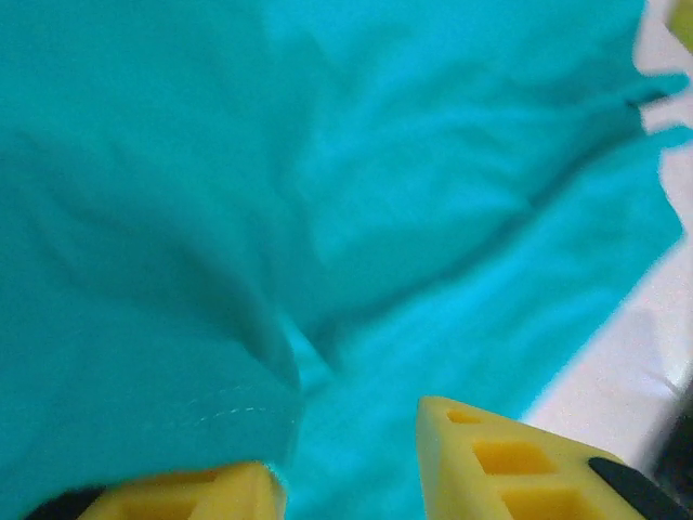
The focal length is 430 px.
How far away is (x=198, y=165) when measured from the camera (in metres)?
0.123

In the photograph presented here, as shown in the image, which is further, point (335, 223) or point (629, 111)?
point (629, 111)

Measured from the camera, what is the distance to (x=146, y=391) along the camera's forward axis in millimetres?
100

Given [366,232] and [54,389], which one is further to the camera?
[366,232]

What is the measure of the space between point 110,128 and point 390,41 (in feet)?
0.393

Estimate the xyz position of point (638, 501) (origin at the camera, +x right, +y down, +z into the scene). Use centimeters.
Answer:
(3.8, 3.1, 5.5)

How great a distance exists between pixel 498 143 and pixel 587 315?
0.129 m

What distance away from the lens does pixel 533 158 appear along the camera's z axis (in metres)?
0.245

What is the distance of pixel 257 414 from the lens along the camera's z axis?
0.082 metres

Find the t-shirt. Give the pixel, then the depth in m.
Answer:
(433, 217), 0.188 m

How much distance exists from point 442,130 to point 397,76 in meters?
0.033

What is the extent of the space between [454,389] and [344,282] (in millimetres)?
77

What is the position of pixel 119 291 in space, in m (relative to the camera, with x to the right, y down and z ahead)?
(-0.059, 0.008, 0.110)

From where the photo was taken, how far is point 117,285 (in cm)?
11.0

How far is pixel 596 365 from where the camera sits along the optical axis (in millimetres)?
282

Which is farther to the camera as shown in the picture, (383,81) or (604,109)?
(604,109)

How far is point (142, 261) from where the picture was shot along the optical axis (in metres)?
0.113

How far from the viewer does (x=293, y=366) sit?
0.446 ft
